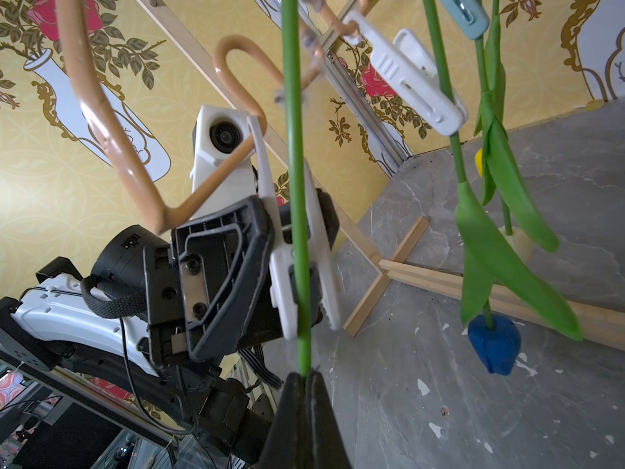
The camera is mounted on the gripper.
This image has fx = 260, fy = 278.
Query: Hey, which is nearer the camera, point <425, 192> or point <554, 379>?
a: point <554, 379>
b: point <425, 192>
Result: a
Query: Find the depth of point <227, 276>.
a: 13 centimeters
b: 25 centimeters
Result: a
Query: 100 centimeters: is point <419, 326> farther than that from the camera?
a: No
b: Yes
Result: a
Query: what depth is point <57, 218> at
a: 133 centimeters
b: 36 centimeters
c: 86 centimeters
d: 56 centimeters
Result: d
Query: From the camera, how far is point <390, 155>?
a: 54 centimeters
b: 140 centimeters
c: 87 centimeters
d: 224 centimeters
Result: c
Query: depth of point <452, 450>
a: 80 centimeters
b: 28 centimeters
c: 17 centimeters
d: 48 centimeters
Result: b
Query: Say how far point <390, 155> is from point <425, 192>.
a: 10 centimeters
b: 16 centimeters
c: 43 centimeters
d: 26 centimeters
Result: d
